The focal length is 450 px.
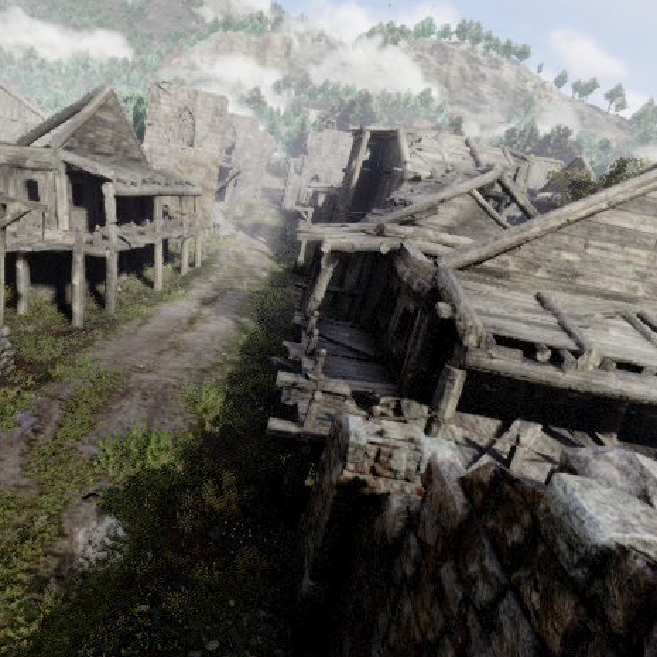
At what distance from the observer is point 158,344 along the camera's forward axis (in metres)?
15.4

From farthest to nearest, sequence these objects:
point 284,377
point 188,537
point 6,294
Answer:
point 6,294
point 284,377
point 188,537

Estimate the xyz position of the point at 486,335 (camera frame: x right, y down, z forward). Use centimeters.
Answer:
(284, 11, 861)

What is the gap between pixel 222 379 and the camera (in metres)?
14.1

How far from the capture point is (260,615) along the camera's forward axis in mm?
7000

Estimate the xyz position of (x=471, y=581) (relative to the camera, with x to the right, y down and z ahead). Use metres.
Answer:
(0.95, 1.71, 3.25)

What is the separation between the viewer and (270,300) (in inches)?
980

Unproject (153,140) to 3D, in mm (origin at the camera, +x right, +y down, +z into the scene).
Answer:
(-14007, -15008, 34286)

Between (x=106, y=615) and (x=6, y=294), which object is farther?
(x=6, y=294)

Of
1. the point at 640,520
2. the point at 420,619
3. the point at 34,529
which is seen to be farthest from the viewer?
the point at 34,529

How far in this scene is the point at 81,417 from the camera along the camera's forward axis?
10.1 metres

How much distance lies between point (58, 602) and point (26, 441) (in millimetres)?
4297

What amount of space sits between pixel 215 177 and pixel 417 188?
67.0 feet

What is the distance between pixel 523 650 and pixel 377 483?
10.4ft

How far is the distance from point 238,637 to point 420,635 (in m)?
3.97

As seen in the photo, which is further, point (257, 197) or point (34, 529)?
point (257, 197)

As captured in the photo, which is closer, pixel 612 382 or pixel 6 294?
pixel 612 382

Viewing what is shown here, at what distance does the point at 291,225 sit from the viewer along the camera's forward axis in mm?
52213

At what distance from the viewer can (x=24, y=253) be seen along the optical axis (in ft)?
49.1

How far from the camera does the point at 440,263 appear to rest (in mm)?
10544

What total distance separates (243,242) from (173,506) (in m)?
32.2

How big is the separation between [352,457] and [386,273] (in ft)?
33.2

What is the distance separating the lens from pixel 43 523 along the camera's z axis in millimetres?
7147
